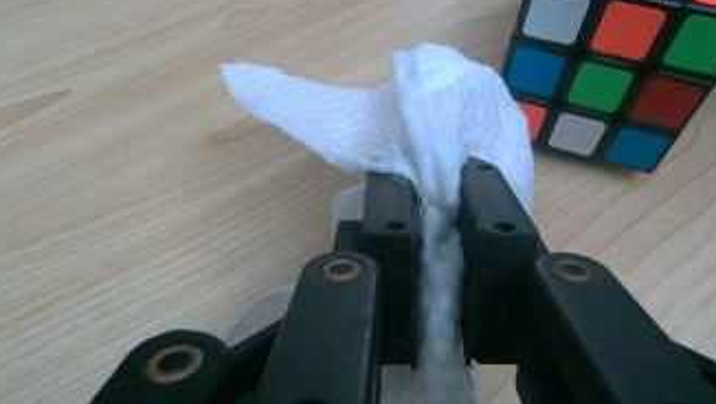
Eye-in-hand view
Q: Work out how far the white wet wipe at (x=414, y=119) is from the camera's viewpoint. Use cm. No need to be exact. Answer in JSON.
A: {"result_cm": 10}
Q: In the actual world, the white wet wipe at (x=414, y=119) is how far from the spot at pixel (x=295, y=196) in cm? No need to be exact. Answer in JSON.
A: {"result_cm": 6}
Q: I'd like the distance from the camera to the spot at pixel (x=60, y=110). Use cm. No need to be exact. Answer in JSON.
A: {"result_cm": 18}
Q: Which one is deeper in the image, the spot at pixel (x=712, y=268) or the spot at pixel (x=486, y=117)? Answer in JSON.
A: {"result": "spot at pixel (x=712, y=268)"}
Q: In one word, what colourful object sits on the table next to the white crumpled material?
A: Cube
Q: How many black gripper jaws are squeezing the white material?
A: Two jaws
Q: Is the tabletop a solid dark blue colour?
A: No, it is a pale surface with a wood grain pattern.
